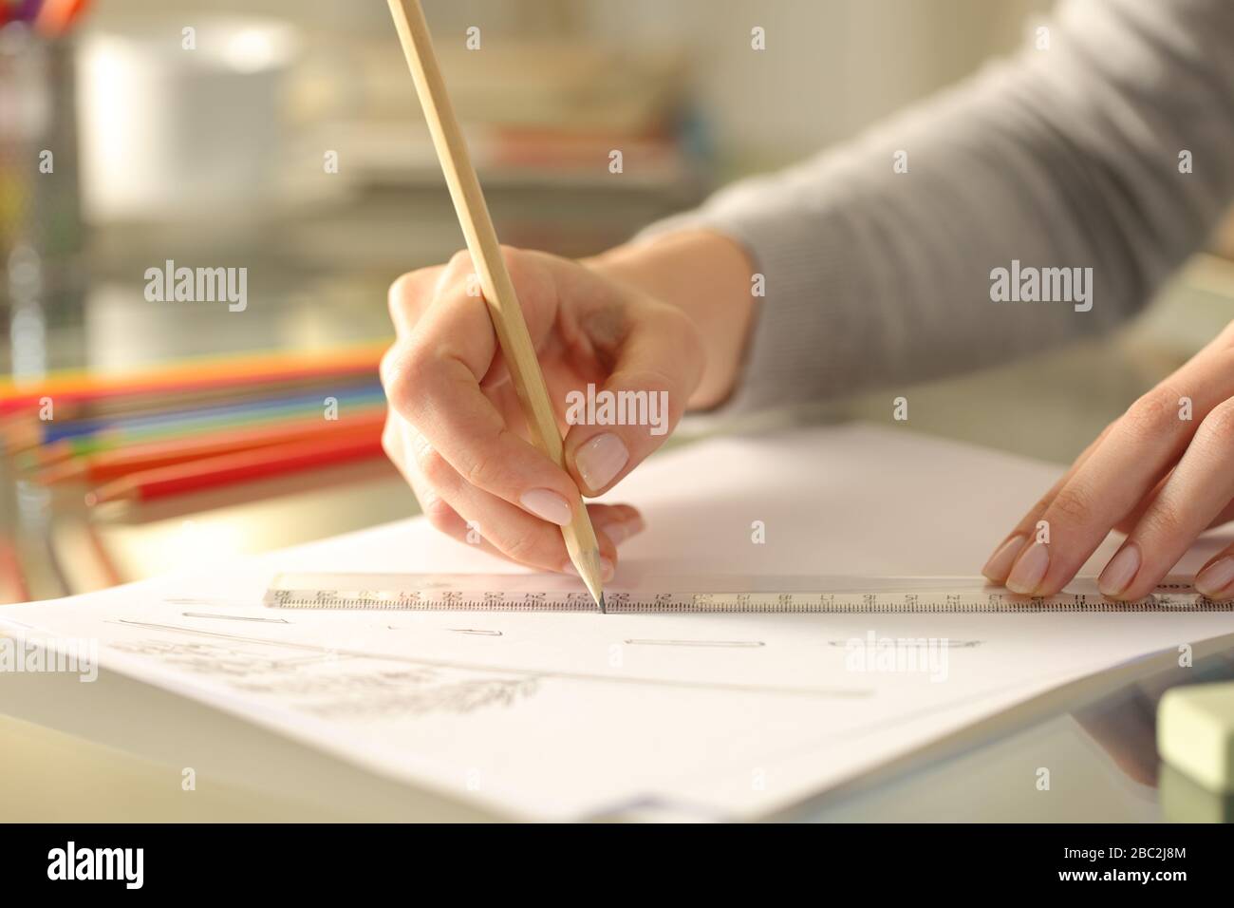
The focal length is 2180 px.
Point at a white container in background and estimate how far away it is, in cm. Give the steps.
Pixel: (184, 120)
Edges: (83, 184), (295, 46)
Apparent span = √((295 - 83)² + (184 - 46)²) = 253 px
True span ≈ 10.6 cm
Distance = focal length · true span / apparent span = 2180 · 10.6 / 253 = 91.3 cm
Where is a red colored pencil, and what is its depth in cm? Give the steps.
Pixel: (205, 447)
Edges: (37, 475), (383, 420)
Apparent span = √((383 - 37)² + (475 - 420)²) = 350 px
True span ≈ 10.4 cm
Distance = focal length · true span / apparent span = 2180 · 10.4 / 350 = 64.8 cm
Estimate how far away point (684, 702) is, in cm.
46.5
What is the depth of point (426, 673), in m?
0.482
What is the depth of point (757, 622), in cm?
51.3
